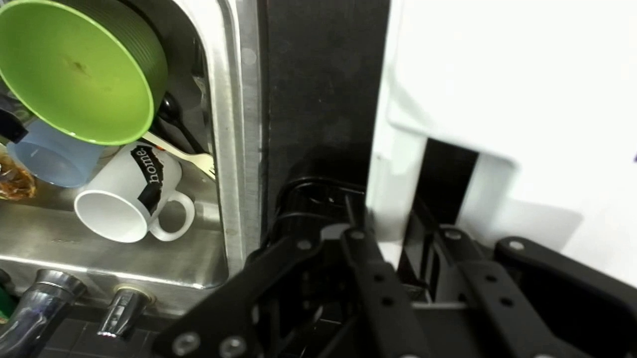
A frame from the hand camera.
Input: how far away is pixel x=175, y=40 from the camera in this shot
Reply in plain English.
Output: It's 380 mm away.
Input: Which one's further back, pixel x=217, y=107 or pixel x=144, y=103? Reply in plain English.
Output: It would be pixel x=144, y=103.
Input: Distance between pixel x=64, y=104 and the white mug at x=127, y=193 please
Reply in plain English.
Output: My estimate is 109 mm.
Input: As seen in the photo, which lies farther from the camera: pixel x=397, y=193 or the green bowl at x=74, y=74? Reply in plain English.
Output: The green bowl at x=74, y=74 is more distant.
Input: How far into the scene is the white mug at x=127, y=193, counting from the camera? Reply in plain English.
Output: The depth is 414 mm.
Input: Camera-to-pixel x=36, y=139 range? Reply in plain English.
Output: Approximately 408 mm.
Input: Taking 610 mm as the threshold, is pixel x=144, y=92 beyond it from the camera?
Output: Nope.
